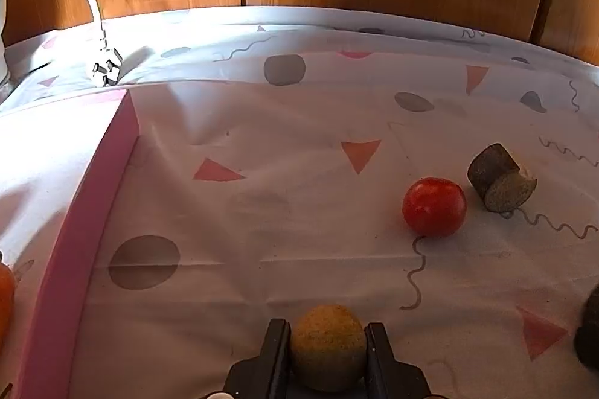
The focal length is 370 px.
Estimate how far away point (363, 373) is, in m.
0.11
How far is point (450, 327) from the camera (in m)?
0.13
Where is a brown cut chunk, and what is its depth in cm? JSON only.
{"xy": [500, 177], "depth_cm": 17.1}
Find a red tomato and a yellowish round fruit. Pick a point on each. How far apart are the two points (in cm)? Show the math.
Red tomato: at (434, 206), depth ≈ 15.3 cm
Yellowish round fruit: at (328, 347), depth ≈ 10.4 cm
Difference in the image plane ≈ 6.4 cm
Depth difference = 15.3 - 10.4 = 4.9 cm
Straight-line distance = √(difference in the image plane² + depth difference²) = √(6.4² + 4.9²) = 8.1 cm
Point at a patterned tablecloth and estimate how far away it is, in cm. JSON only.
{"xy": [267, 207], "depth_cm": 16.6}
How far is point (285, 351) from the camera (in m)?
0.10
